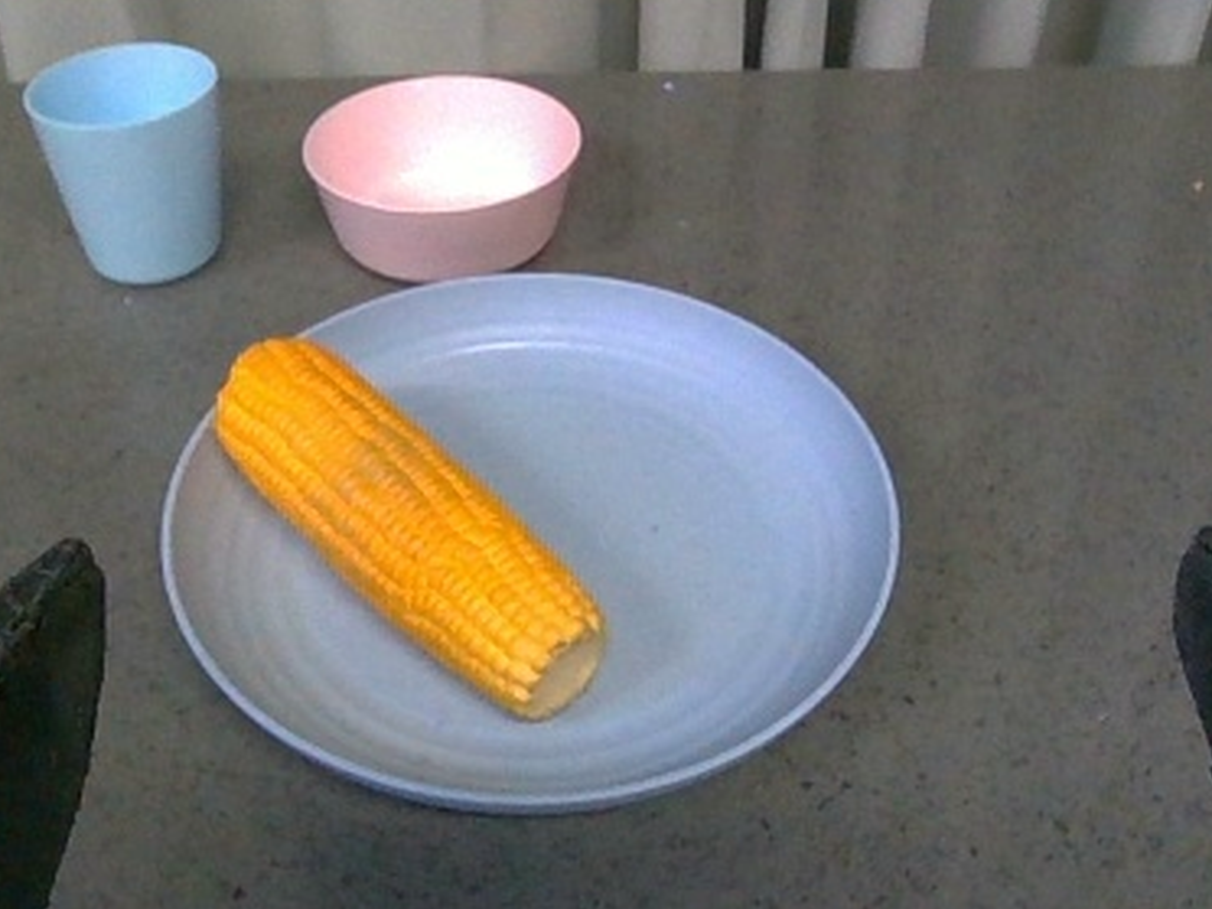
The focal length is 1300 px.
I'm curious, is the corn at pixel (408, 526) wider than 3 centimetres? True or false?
True.
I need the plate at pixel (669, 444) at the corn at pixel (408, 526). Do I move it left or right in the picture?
Left.
